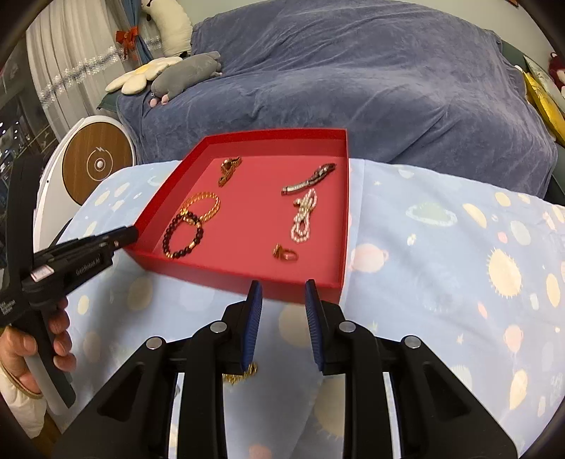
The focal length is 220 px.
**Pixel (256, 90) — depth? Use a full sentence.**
Pixel (256, 90) sits 704 mm from the camera.

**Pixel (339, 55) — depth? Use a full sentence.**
Pixel (339, 55) sits 750 mm from the camera.

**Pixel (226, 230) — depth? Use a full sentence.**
Pixel (226, 230) sits 258 mm from the camera.

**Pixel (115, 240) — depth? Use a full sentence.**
Pixel (115, 240) sits 160 mm from the camera.

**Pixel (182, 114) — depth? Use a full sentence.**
Pixel (182, 114) sits 801 mm from the camera.

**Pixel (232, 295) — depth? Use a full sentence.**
Pixel (232, 295) sits 202 mm from the camera.

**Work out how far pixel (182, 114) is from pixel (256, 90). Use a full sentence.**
The real-world distance between pixel (182, 114) and pixel (256, 90) is approximately 361 mm.

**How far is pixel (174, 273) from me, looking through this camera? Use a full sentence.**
The picture puts pixel (174, 273) at a depth of 206 mm.

